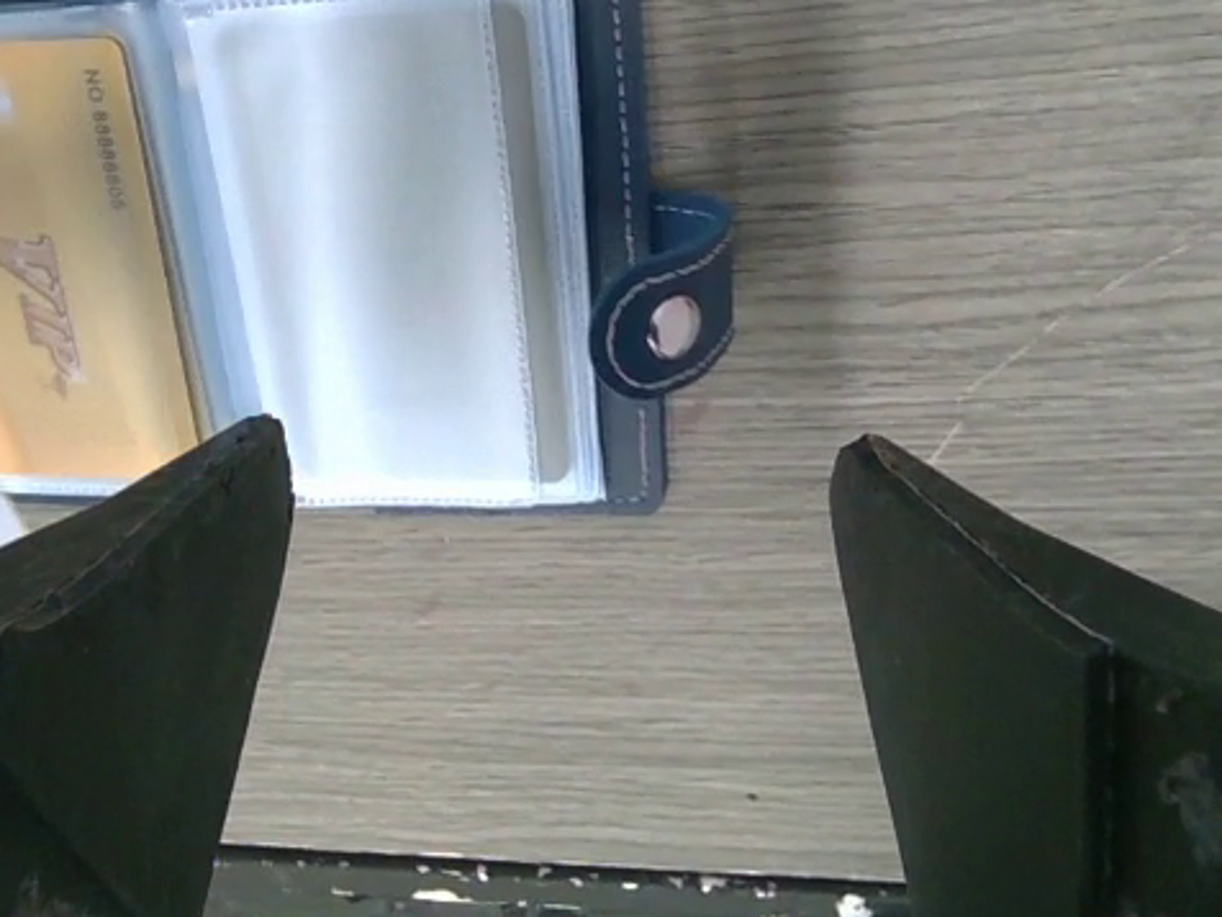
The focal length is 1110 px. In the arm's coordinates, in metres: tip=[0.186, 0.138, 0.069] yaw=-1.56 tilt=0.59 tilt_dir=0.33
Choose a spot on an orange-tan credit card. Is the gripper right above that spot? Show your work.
Orange-tan credit card: pixel (24, 263)
Going straight down, the gripper lands at: (616, 350)
Offset right in the image ≈ -0.112 m
Offset up in the image ≈ 0.009 m
Image right, in the arm's axes = (cos(yaw), sin(yaw)) = (cos(-1.56), sin(-1.56)) = (0.011, -1.000)
Image up, in the arm's axes = (-sin(yaw), cos(yaw)) = (1.000, 0.011)
Move = offset right × image right + offset up × image up = -0.112 × (0.011, -1.000) + 0.009 × (1.000, 0.011) = (0.008, 0.112) m
Target = tip + move = (0.186, 0.138) + (0.008, 0.112) = (0.194, 0.250) m
Length of the move = √(0.008² + 0.112²) = 0.112 m
Lined up (within 0.02 m)? 0.112 ≥ 0.02, so no
